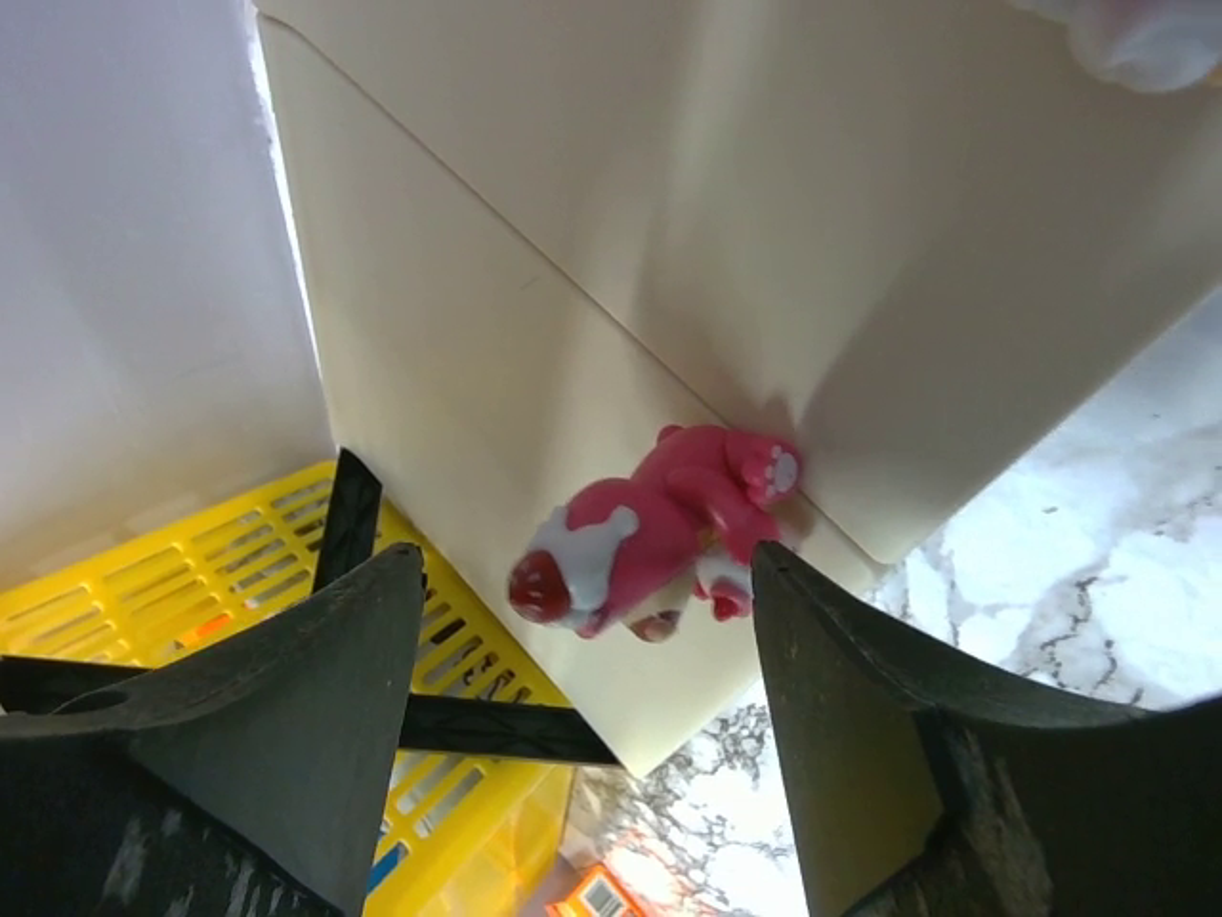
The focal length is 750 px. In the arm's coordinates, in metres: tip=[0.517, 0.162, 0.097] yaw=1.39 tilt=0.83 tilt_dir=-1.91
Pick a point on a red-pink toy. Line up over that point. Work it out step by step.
Red-pink toy: pixel (690, 516)
Going straight down, the gripper lands at: (585, 561)
Offset right in the image ≈ 0.008 m
Offset up in the image ≈ 0.003 m
Image right, in the arm's axes = (cos(yaw), sin(yaw)) = (cos(1.39), sin(1.39)) = (0.180, 0.984)
Image up, in the arm's axes = (-sin(yaw), cos(yaw)) = (-0.984, 0.180)
Move = offset right · image right + offset up · image up = 0.008 · (0.180, 0.984) + 0.003 · (-0.984, 0.180) = (-0.002, 0.008) m
Target = tip + move = (0.517, 0.162) + (-0.002, 0.008) = (0.515, 0.170) m
Distance to move = √((-0.002)² + 0.008²) = 0.008 m
Lined up to begin with (within 0.02 m)? 0.008 < 0.02, so yes
